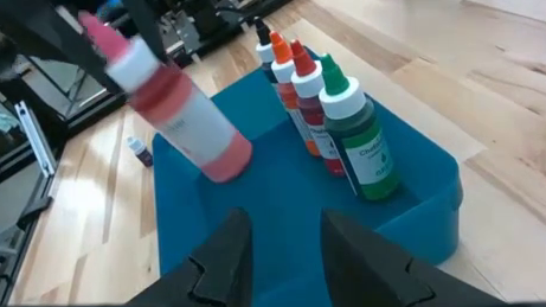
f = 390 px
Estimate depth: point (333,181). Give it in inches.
13.3 inches

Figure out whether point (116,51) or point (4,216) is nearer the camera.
point (116,51)

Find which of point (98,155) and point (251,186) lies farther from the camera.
point (98,155)

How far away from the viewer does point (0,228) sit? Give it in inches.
95.7 inches

